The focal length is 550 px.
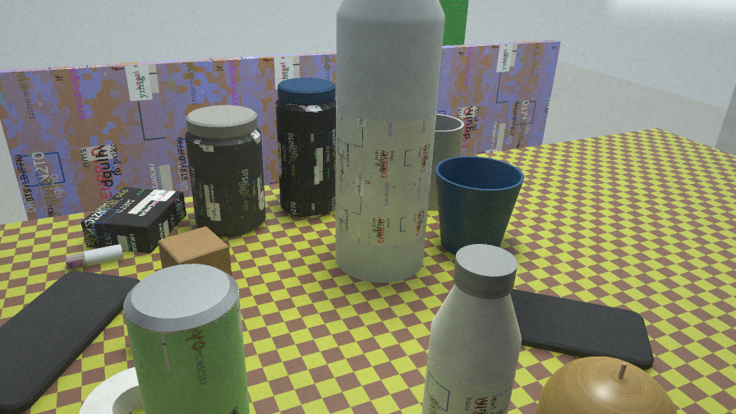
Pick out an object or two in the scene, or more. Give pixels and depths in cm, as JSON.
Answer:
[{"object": "phone", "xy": [55, 333], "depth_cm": 41.8}, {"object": "jar", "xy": [226, 169], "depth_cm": 53.6}, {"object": "plug", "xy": [95, 256], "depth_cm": 51.3}]

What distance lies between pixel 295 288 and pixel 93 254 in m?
0.195

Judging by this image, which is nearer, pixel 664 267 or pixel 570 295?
pixel 570 295

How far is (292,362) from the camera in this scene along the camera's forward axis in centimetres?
41.0

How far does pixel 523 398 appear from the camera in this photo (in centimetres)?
38.5

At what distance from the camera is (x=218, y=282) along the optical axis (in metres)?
0.268

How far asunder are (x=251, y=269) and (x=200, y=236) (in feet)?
0.206

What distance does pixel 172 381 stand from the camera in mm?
253

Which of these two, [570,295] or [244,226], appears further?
[244,226]

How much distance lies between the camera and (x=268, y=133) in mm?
968

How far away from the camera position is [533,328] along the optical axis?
1.451ft

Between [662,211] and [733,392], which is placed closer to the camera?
[733,392]

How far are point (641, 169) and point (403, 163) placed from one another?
488 mm

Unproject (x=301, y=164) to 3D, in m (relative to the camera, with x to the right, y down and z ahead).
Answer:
(-0.071, -0.045, 0.583)

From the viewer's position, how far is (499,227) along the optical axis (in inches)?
21.05

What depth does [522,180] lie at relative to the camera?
1.727 ft

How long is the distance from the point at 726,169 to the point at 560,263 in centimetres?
42.5

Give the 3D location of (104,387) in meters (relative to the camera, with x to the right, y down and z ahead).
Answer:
(-0.172, 0.118, 0.357)
